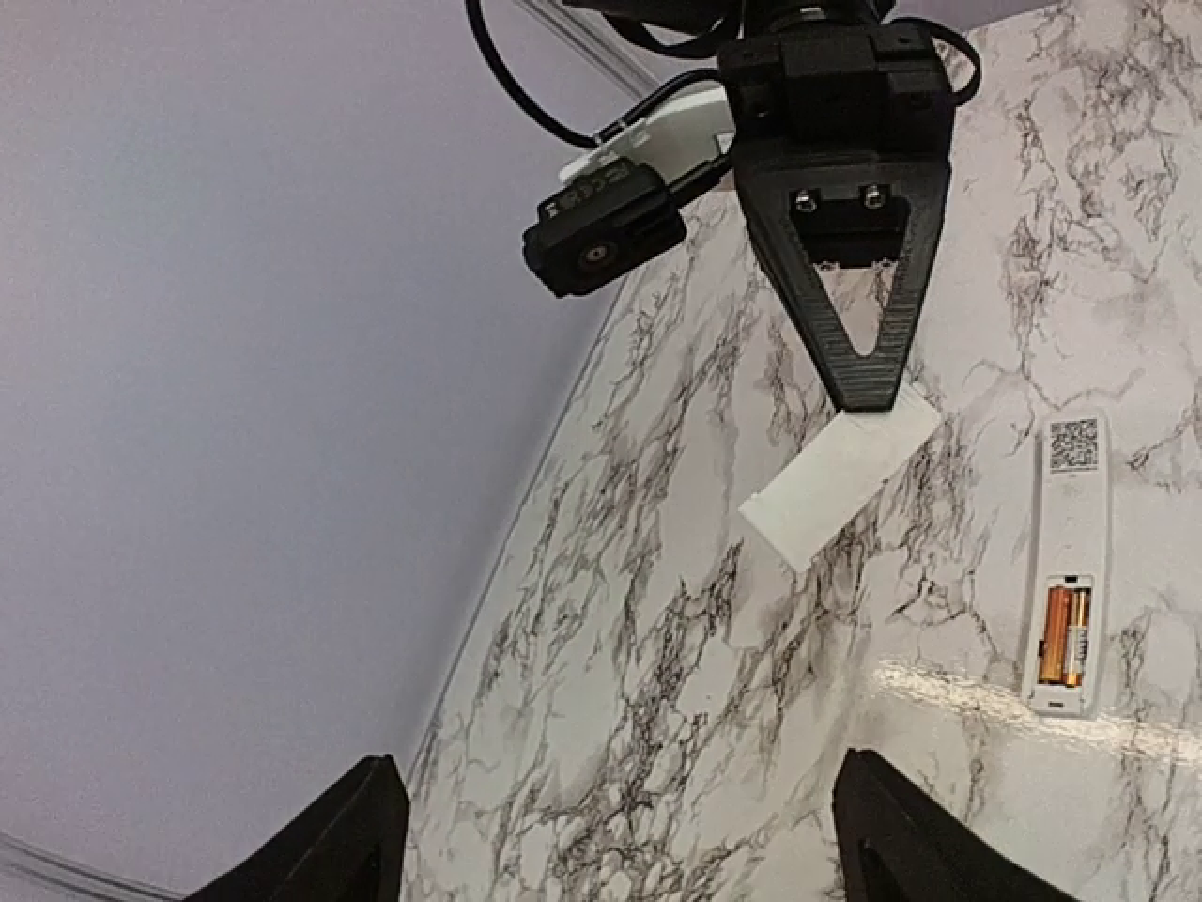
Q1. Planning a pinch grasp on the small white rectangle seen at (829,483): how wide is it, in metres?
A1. 0.023

